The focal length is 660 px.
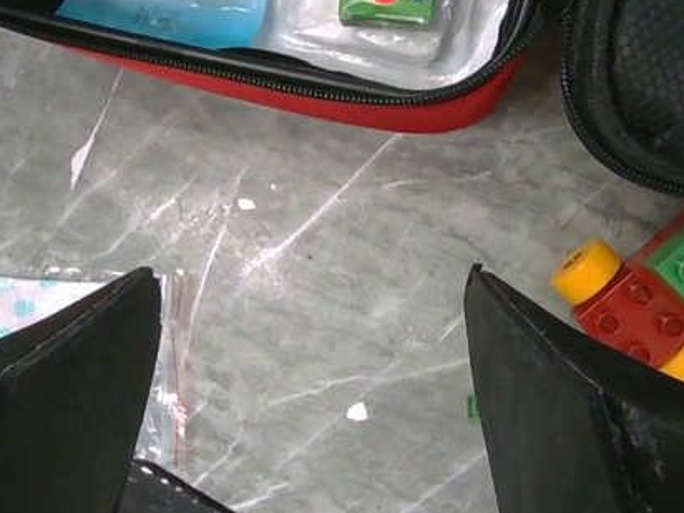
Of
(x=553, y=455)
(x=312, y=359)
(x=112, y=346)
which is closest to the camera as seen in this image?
(x=553, y=455)

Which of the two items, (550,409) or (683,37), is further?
(683,37)

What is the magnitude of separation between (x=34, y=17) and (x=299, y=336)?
0.555 ft

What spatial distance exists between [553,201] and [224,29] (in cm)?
15.7

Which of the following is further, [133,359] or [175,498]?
[175,498]

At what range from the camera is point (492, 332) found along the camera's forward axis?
0.405ft

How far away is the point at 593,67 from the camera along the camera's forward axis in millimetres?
173

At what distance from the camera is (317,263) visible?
0.29 m

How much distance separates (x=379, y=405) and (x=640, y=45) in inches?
7.32

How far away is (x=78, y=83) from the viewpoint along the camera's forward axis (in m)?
0.31

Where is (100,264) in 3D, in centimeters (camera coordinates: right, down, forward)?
(-11.7, 0.4, 31.6)

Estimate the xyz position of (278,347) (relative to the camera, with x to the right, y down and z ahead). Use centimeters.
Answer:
(-2.9, 4.1, 30.3)

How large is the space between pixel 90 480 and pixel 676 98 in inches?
6.79

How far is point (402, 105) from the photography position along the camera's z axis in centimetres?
19.5

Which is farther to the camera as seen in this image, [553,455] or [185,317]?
[185,317]

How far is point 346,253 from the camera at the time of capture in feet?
0.96

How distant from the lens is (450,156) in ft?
0.92

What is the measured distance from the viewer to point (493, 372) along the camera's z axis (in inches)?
4.82

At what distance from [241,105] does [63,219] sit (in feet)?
0.35

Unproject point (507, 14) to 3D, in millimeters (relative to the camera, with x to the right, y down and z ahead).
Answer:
(66, -96, 252)

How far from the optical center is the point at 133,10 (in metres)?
0.28

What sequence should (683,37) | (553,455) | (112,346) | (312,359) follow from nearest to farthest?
(553,455)
(112,346)
(683,37)
(312,359)

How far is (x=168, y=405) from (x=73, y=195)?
0.11m
